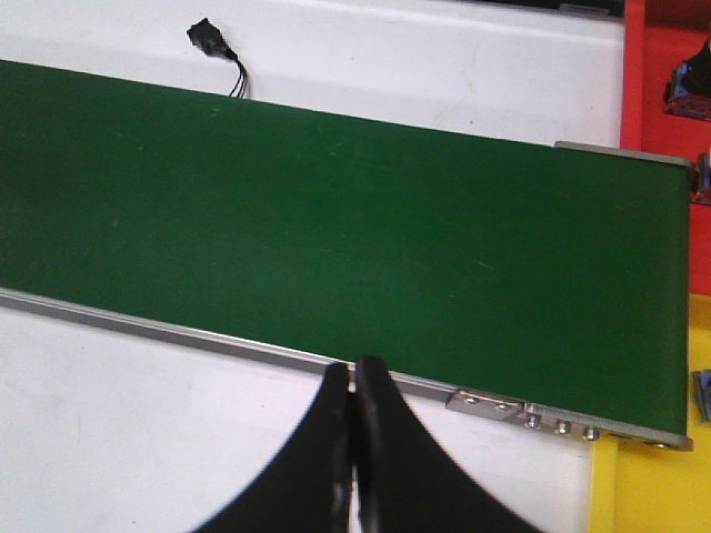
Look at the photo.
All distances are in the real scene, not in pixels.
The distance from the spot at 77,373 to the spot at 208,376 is 8.7 centimeters.
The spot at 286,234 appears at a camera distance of 31.3 centimeters.
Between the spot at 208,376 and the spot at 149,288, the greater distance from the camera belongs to the spot at 208,376.
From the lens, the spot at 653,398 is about 27.1 centimeters away.
